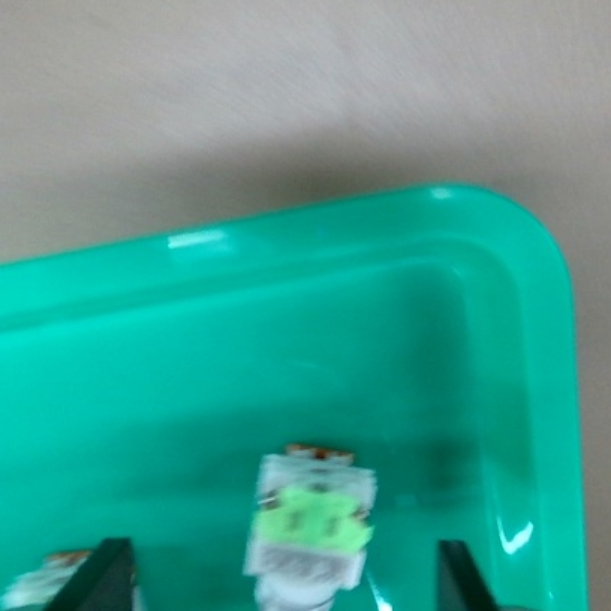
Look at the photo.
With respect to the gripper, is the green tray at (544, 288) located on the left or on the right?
right
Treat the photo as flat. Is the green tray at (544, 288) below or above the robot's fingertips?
above
